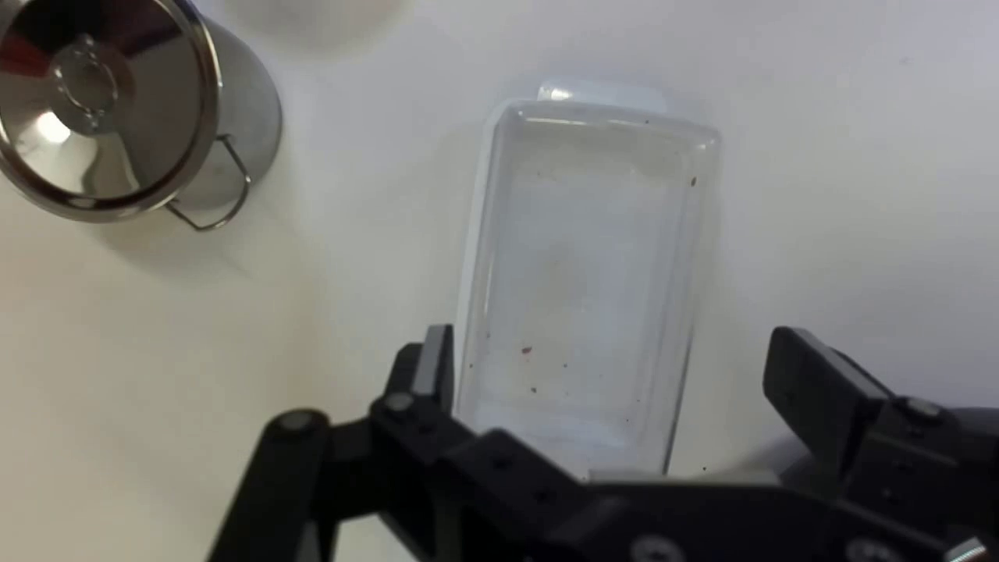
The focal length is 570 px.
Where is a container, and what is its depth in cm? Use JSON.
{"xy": [598, 168], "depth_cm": 26.6}
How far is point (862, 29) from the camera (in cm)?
25.5
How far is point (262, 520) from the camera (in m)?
0.085
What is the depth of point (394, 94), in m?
0.270
